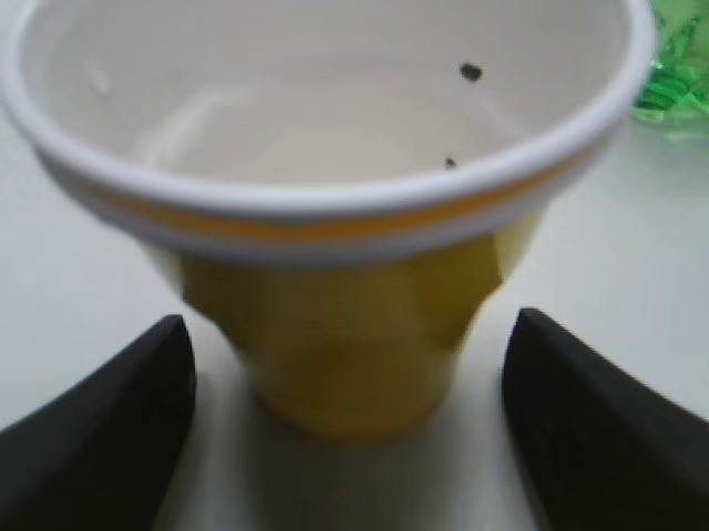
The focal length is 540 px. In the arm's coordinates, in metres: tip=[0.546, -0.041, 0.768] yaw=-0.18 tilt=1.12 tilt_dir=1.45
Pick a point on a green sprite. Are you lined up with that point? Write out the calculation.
Green sprite: at (678, 72)
Spot straight below the gripper: (352, 364)
Offset right in the picture ≈ 0.106 m
Offset up in the picture ≈ 0.095 m
Picture right, in the arm's axes = (cos(yaw), sin(yaw)) = (cos(-0.18), sin(-0.18)) = (0.984, -0.179)
Picture up, in the arm's axes = (-sin(yaw), cos(yaw)) = (0.179, 0.984)
Move = offset right * picture right + offset up * picture up = 0.106 * (0.984, -0.179) + 0.095 * (0.179, 0.984) = (0.121, 0.075) m
New position = tip + move = (0.546, -0.041) + (0.121, 0.075) = (0.667, 0.034) m
Distance to move = sqrt(0.121^2 + 0.075^2) = 0.142 m
Lined up (within 0.02 m)? 0.142 >= 0.02, so no
